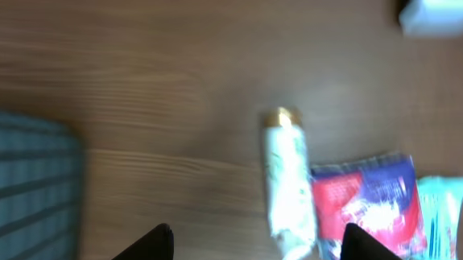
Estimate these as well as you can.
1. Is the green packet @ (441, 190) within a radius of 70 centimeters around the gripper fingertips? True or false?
true
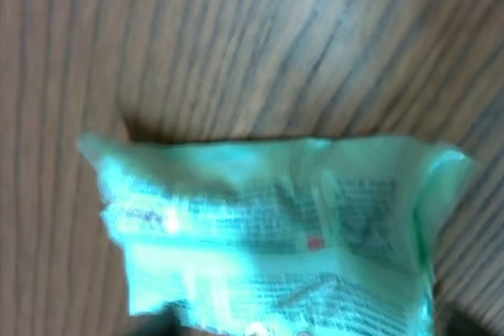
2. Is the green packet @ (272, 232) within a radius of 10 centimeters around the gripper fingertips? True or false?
true
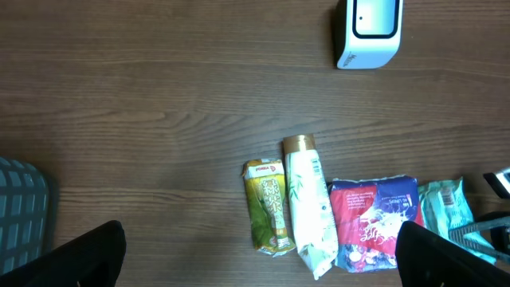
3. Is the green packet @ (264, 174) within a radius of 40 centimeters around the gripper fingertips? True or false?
true
